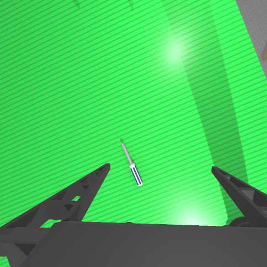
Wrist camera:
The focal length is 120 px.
Roughly how far is the screwdriver at (x=133, y=168) from the surface at (x=76, y=171) in the actual scene, in meters?
0.164 m
Give me the depth of the screwdriver at (x=133, y=168). Measure in meters.
0.323 m
Are the camera and the surface at (x=5, y=2) separated by more than 0.9 m? (Y/N)
N
Using depth, how far is the surface at (x=112, y=164) from the surface at (x=29, y=41), in meters?
0.400 m
